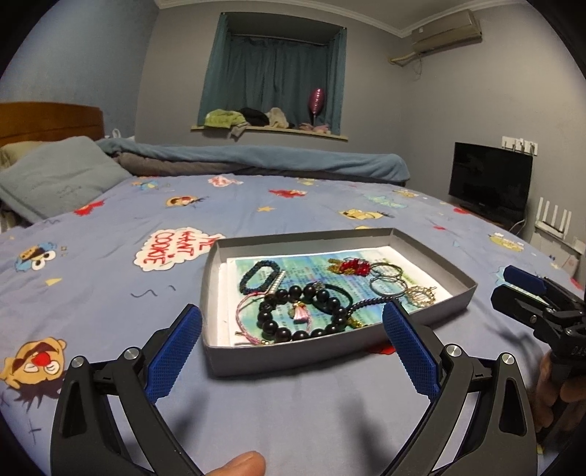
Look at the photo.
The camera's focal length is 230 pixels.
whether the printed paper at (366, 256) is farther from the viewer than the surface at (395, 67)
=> No
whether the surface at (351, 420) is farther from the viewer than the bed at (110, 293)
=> No
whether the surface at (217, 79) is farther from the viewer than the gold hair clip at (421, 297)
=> Yes
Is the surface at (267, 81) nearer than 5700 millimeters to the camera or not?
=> Yes
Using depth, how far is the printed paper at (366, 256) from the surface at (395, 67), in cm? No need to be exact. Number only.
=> 286
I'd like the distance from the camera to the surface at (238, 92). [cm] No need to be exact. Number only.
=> 229
